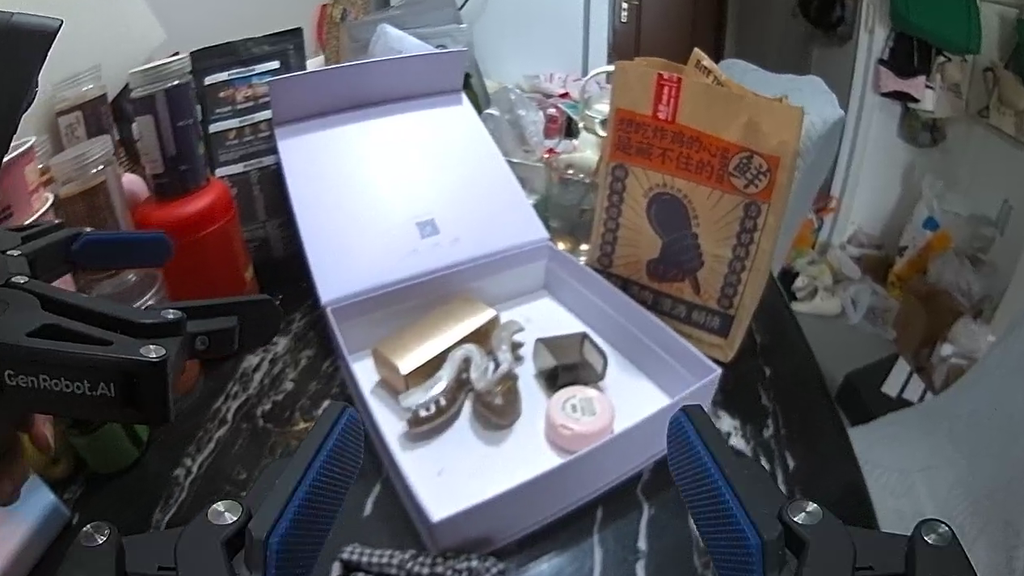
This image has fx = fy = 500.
1. Holding the camera still, in which sideways direction must the open lavender box near (680, 362) be moved to be centred in the image?
Left.
2. Is the open lavender box near (680, 362) to the left or right of the gold bar-shaped case near (433, 345) in the image?
Right.
3. Left or right: which way does the brown paper bag near (688, 208) travel to reach the gold bar-shaped case near (433, 345) in this shot?
Left.
4. The dark grey case near (566, 357) wider than 6.4 cm? Yes or no?
No.
5. Up or down in the image: which way must the gold bar-shaped case near (433, 345) move to reach the brown paper bag near (688, 208)?
Up.
6. If someone slid the brown paper bag near (688, 208) over to the open lavender box near (680, 362), would it travel up or down in the frame?
Down.
7. To reach the dark grey case near (566, 357), which vertical direction in the picture must the brown paper bag near (688, 208) travel?
Down.
8. If the robot picked up the pink round tin near (579, 418), which way would it have to carry it in the image to reach the brown paper bag near (688, 208), down or up?
Up.
